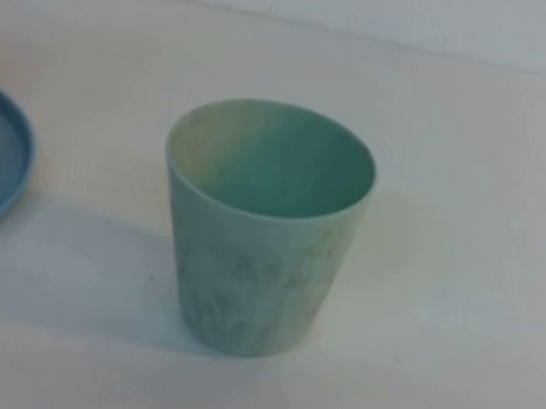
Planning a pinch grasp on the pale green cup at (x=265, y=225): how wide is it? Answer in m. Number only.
0.070
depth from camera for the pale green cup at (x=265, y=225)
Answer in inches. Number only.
9.5
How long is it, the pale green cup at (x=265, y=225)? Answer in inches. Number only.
4.2
